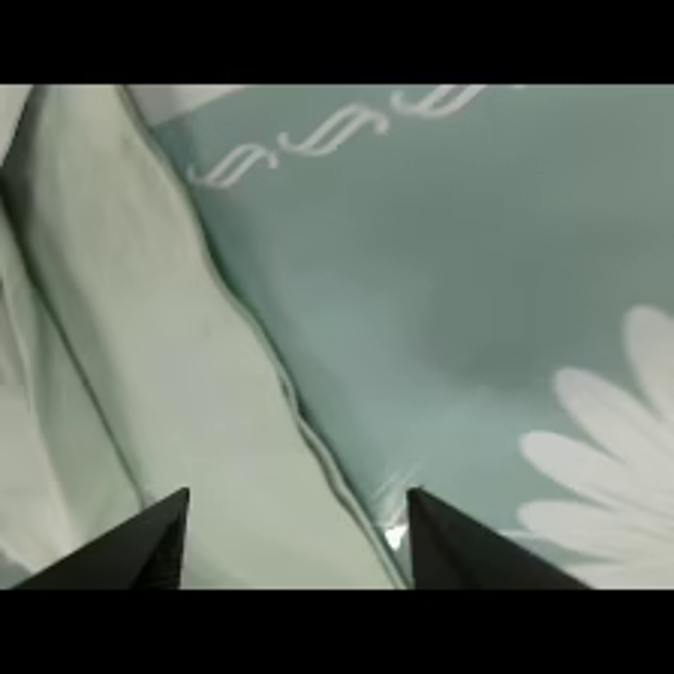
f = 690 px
How much farther from the camera is the spot at 284,121 than the spot at 549,191? A rough figure will do.
3 centimetres
What's farther from the viewpoint: the spot at 606,500 or the spot at 200,182?
(A) the spot at 606,500
(B) the spot at 200,182
B
how far away is the spot at 269,338 from the camera in this shot
(A) 176 centimetres
(B) 43 centimetres
(C) 87 centimetres
(D) 21 centimetres
D
Tell me how far it is between the spot at 269,338 and the spot at 648,254.
(A) 3 centimetres
(B) 5 centimetres
(C) 11 centimetres
C
From the camera, how far is the spot at 133,293?
(A) 38 centimetres
(B) 23 centimetres
B
The spot at 284,121 is how far from the spot at 606,500?
(A) 23 centimetres
(B) 13 centimetres
(C) 42 centimetres
B
